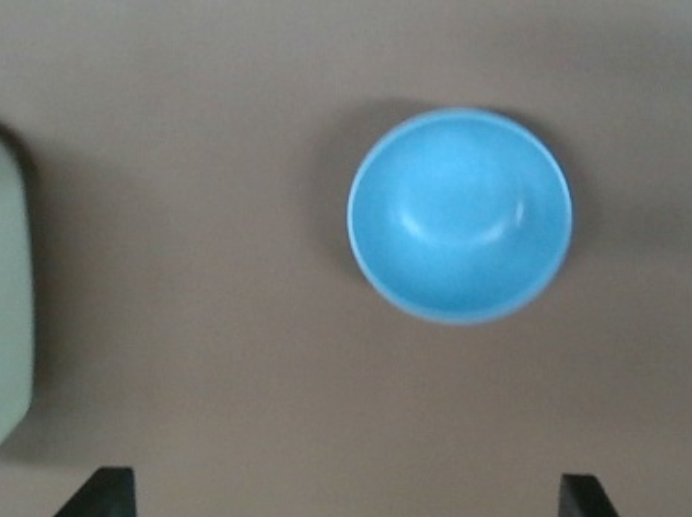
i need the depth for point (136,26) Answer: Roughly 46 centimeters from the viewpoint.
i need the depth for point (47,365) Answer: Roughly 57 centimeters from the viewpoint.
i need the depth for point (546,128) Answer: Roughly 46 centimeters from the viewpoint.
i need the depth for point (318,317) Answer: Roughly 53 centimeters from the viewpoint.
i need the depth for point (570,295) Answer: Roughly 50 centimeters from the viewpoint.
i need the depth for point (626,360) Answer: Roughly 51 centimeters from the viewpoint.
